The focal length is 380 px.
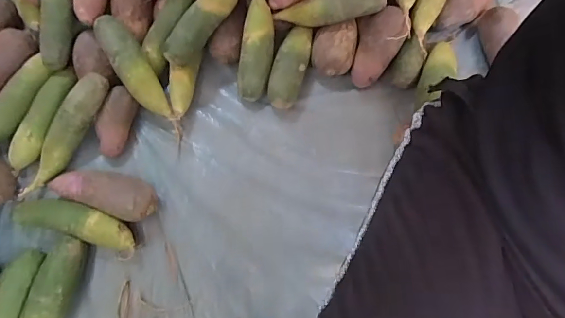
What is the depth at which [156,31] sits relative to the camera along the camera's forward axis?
2.220 feet

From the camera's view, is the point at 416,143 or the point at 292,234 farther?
the point at 292,234

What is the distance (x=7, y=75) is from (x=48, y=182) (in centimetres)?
20.6

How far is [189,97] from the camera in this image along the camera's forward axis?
683mm

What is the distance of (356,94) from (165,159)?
37.0 centimetres

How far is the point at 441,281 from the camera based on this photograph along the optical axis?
312 millimetres

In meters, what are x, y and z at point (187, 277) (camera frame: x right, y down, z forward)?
(-0.155, 0.194, 0.618)

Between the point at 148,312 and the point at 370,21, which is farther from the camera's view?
the point at 370,21

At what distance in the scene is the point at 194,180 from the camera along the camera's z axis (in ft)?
2.167

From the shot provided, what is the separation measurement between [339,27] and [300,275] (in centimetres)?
44.9

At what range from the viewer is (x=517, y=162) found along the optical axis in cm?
27.9

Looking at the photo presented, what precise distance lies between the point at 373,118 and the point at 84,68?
0.527 metres

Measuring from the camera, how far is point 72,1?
655 mm

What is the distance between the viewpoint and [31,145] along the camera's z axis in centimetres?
63.6

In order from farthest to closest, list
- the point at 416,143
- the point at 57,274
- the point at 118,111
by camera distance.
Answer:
the point at 118,111, the point at 57,274, the point at 416,143

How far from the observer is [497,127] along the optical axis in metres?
0.289

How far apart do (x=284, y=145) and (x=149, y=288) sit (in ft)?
1.080

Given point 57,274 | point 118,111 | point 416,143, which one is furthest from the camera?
point 118,111

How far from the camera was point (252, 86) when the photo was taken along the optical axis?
2.227ft

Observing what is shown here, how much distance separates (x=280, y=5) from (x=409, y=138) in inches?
16.66

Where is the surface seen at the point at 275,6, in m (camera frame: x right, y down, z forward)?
(-0.013, -0.277, 0.684)

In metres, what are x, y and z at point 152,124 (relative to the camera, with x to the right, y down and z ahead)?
(-0.241, -0.064, 0.702)

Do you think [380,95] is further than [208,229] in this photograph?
Yes
